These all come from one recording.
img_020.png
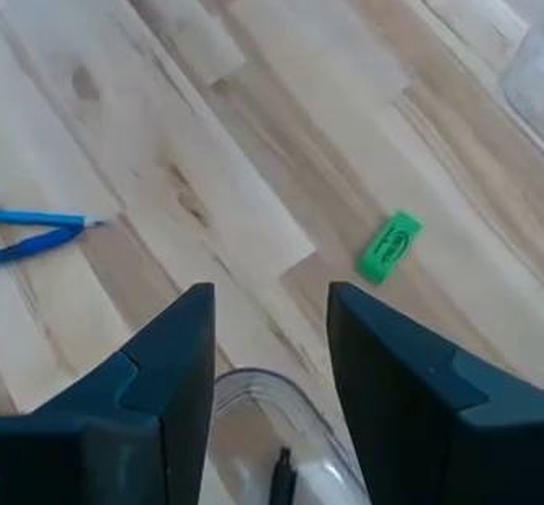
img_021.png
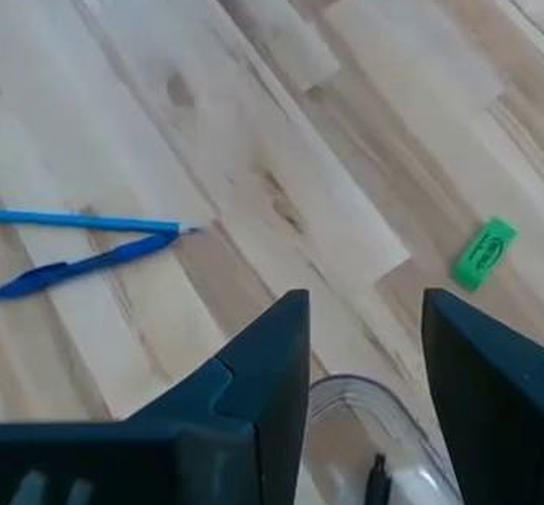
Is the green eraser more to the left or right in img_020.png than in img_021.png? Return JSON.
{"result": "left"}
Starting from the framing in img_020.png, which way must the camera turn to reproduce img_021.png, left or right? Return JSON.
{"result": "left"}
